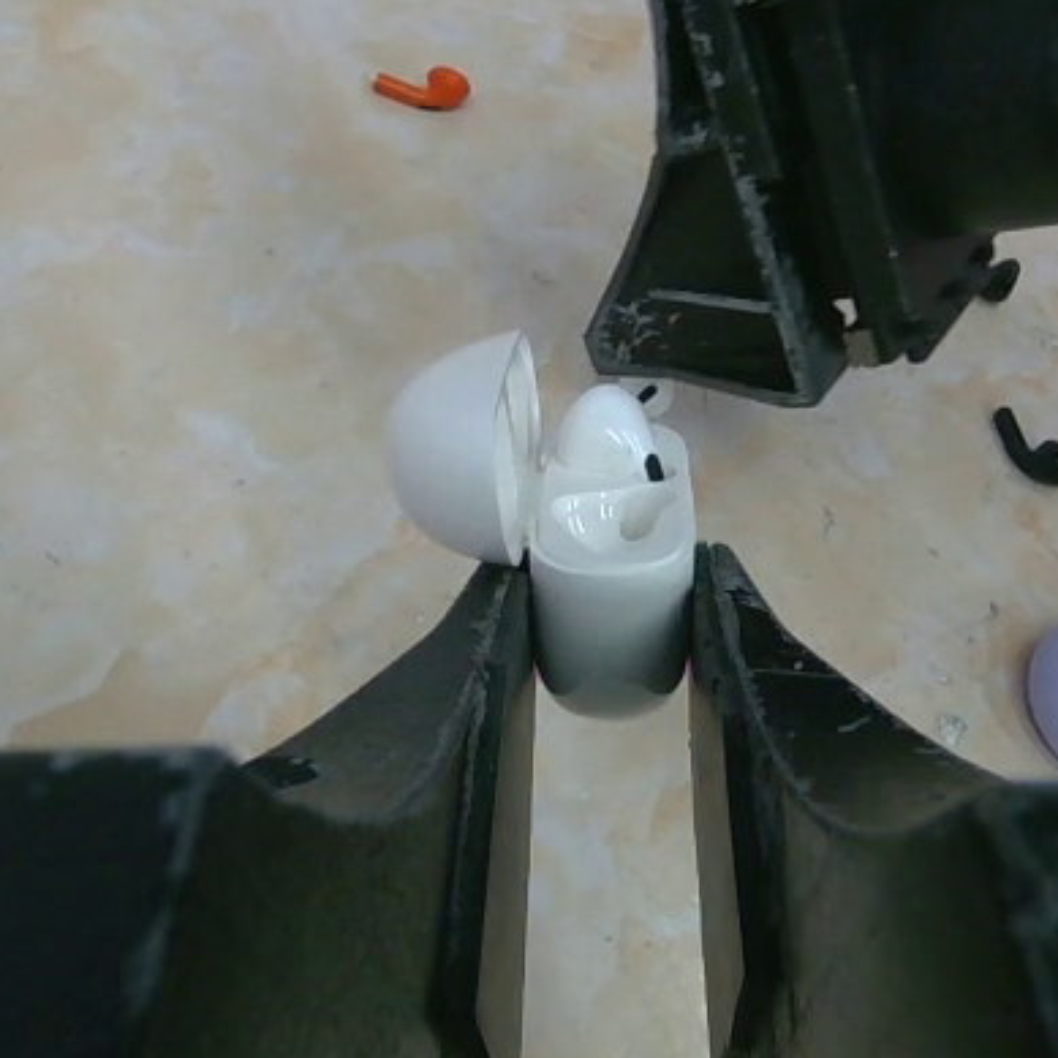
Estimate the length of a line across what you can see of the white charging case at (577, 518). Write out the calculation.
Physical span: about 4.6 cm
Edge pixels: (447, 358), (684, 649)
Apparent span = sqrt((684 - 447)^2 + (649 - 358)^2) = 375 px
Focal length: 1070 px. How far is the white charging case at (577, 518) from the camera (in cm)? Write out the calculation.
Depth = focal length * physical span / apparent span = 1070 * 4.6 / 375 = 13.1 cm
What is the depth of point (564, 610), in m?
0.123
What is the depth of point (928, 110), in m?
0.203
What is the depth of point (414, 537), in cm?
26.9
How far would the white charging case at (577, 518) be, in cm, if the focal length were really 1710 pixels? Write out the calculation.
Depth = focal length * physical span / apparent span = 1710 * 4.6 / 375 = 21.0 cm
